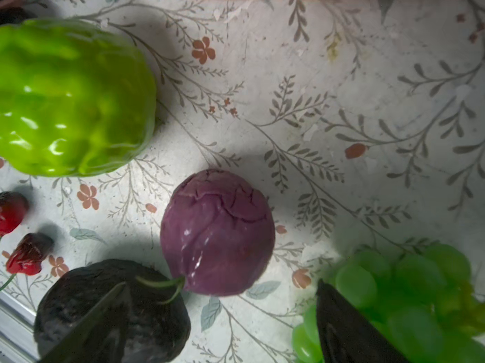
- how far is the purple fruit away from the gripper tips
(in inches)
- Approximately 1.0 inches
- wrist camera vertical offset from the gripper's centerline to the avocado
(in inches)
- 1.7 inches down
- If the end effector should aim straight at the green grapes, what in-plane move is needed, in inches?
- 3.2 inches to the right, 0.4 inches down
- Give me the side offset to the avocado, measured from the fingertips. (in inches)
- 1.4 inches to the left
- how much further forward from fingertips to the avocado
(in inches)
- Approximately 0.7 inches
